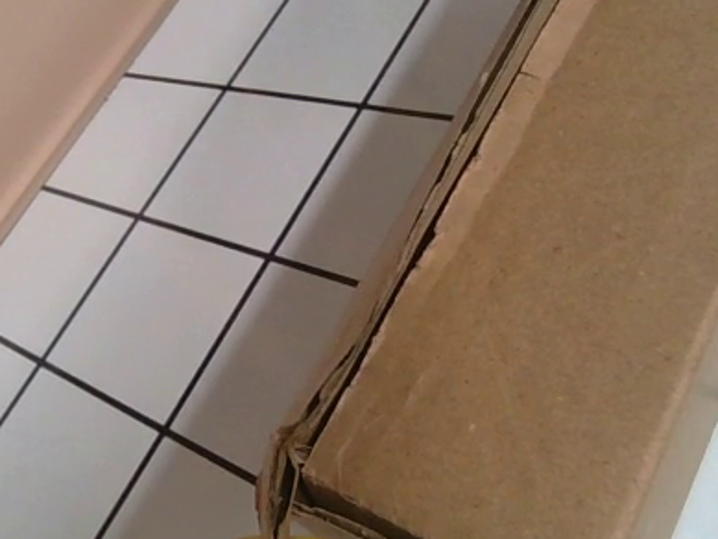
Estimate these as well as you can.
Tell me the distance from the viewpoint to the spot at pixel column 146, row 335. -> Estimated at 36.5 cm.
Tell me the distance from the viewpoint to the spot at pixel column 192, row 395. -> Estimated at 33.5 cm.
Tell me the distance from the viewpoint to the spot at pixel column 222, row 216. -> Estimated at 39.2 cm.
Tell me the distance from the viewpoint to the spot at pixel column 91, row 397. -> Estimated at 35.5 cm.
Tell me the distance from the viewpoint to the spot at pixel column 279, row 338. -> Estimated at 33.6 cm.
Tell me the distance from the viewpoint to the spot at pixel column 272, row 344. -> Estimated at 33.6 cm.
